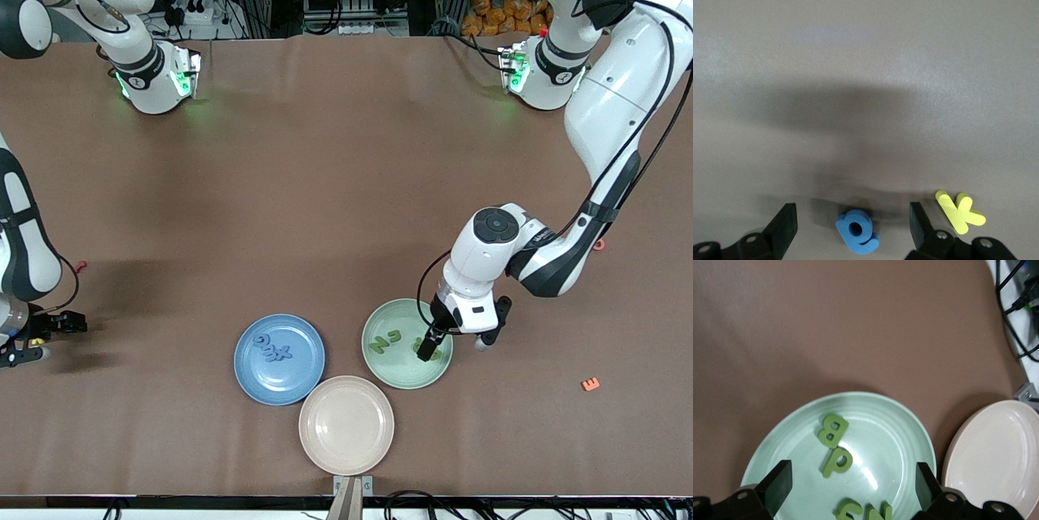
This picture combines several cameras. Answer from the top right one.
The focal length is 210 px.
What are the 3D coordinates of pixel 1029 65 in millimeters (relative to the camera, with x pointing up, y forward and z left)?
(42, 133, -105)

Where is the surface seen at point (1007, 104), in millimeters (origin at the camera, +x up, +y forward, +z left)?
(18, 137, -93)

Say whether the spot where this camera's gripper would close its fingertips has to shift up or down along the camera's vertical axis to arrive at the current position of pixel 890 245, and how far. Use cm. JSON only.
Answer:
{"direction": "down", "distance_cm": 2.6}

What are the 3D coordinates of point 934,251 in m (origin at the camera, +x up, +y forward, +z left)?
(-0.054, 0.092, -0.030)

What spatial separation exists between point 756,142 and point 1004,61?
17.8cm

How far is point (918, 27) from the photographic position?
0.134 m

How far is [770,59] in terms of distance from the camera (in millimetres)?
143

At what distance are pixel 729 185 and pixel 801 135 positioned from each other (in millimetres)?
71

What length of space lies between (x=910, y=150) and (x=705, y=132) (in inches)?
5.90

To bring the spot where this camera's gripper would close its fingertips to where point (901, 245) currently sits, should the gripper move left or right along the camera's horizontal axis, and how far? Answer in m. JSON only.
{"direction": "right", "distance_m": 0.037}

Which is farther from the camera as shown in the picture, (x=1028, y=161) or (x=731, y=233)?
(x=731, y=233)

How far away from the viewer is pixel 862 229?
15.6cm

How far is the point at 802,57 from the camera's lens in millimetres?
141

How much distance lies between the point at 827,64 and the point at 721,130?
9.2cm

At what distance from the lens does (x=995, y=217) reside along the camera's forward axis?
149 millimetres

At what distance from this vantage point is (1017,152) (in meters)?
0.141

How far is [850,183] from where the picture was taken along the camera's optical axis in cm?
15.2

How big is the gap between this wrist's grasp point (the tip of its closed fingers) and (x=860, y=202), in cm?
1.4

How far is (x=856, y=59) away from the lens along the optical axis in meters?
0.139

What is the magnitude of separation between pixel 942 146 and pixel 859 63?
0.261 ft

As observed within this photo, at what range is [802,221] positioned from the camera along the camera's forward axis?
159mm

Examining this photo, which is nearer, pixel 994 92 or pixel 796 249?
pixel 994 92

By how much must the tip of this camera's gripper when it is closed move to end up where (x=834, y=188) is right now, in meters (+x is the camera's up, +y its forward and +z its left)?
(0.018, -0.011, 0.013)

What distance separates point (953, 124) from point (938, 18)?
69 millimetres

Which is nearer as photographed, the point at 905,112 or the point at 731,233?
the point at 905,112
